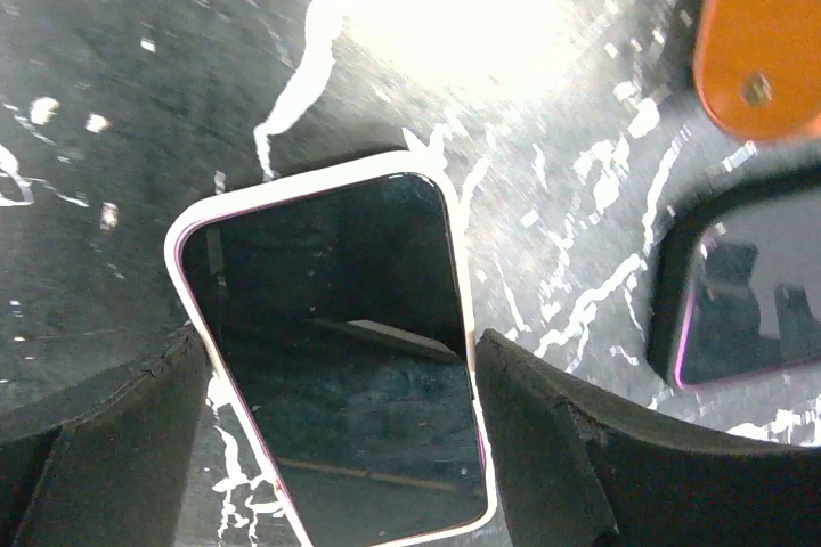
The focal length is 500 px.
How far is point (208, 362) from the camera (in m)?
0.139
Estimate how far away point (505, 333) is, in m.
0.164
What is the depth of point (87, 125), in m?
0.117
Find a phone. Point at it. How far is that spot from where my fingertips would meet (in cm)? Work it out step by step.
Where the fingertips would meet: at (342, 337), depth ≈ 14.9 cm
Phone: at (317, 256), depth ≈ 13.3 cm
Ahead = object depth - fingertip depth = 13.3 - 14.9 = -1.6 cm
Right of the fingertips ≈ -0.6 cm
Down from the fingertips ≈ -2.3 cm
Straight-line distance = sqrt(ahead^2 + right^2 + down^2) = sqrt((-1.6)^2 + (-0.6)^2 + (-2.3)^2) = 2.9 cm
